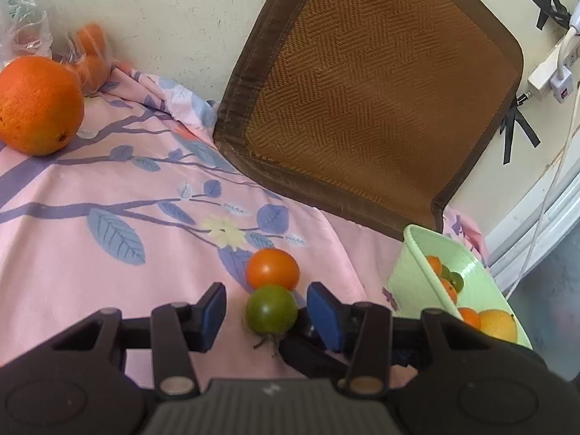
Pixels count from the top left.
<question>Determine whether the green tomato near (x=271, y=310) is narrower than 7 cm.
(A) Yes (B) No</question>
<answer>A</answer>
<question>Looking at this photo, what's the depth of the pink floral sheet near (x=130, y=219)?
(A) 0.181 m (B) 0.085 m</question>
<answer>A</answer>
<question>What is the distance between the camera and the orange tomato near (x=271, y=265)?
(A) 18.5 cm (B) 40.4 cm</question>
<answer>A</answer>
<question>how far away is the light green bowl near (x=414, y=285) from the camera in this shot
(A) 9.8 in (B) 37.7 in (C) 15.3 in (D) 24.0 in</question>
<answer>A</answer>
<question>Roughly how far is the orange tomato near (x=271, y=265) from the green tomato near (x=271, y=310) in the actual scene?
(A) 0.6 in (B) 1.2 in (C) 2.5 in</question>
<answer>B</answer>
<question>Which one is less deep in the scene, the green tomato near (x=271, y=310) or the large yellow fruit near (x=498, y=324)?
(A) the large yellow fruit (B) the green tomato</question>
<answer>B</answer>
